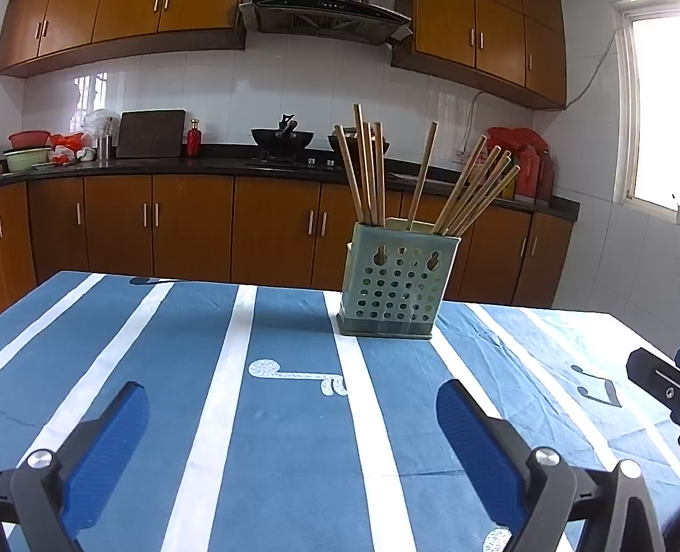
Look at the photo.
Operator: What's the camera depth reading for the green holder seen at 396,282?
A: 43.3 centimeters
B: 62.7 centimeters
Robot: A
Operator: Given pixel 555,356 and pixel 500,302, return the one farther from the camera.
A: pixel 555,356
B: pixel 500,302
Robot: B
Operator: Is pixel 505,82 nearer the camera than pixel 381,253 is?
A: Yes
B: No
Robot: B
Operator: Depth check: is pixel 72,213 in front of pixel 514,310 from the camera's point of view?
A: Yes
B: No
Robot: B
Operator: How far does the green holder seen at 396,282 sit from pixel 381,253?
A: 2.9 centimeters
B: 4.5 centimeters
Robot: B
